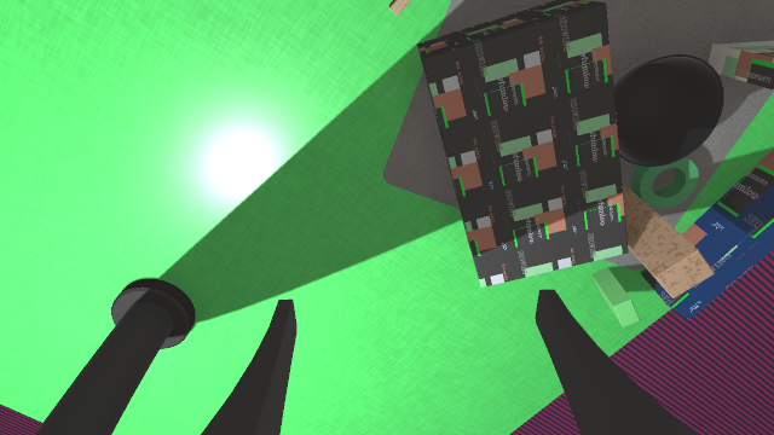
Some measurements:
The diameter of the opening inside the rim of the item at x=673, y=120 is 9.6 centimetres.
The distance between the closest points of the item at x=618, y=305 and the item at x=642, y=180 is 8.7 centimetres.
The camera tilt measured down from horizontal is 63°.
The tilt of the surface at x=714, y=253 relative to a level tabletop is 90°.
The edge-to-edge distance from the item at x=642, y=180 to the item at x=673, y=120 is 0.9 centimetres.
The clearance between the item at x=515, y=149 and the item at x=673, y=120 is 1.0 centimetres.
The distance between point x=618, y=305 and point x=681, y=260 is 12.0 centimetres.
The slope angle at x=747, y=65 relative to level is 90°.
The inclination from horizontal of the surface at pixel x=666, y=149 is 71°.
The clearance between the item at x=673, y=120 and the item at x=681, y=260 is 3.6 centimetres.
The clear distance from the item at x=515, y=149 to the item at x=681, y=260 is 0.5 centimetres.
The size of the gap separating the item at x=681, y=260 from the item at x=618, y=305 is 5.3 centimetres.
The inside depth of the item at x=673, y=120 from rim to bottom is 3.3 centimetres.
